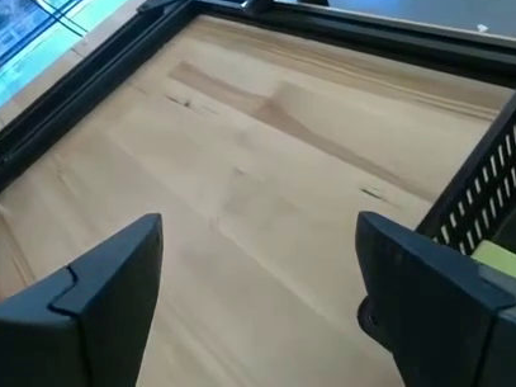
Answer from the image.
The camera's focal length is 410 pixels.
**If the lime green bar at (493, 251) were knocked straight sideways toward the farther of the photo's left and right edges, which edge would it head for, right or left?**
left

**With x growing to the right, is centre_x minus the lime green bar's x less than zero?**
yes

